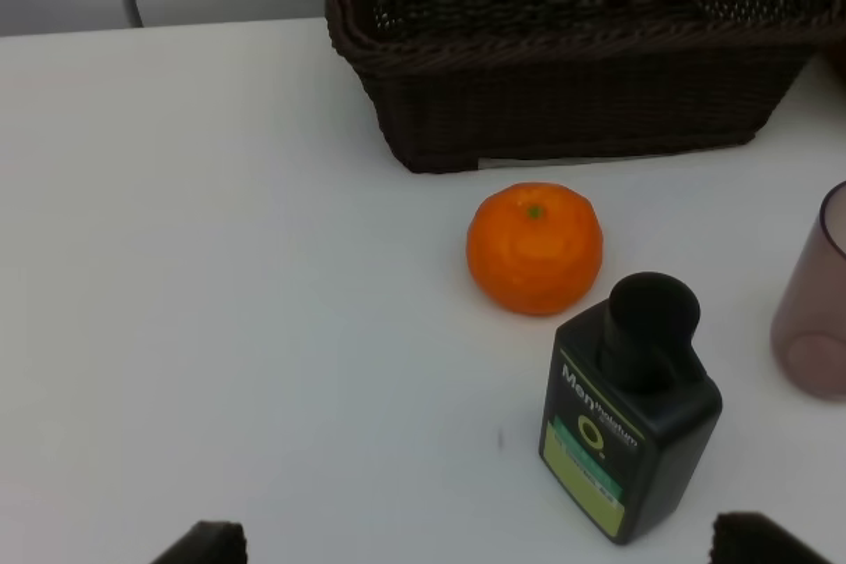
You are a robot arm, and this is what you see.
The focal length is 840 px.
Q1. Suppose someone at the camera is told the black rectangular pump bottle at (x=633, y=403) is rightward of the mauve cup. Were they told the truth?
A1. no

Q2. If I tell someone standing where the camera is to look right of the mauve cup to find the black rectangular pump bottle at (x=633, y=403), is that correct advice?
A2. no

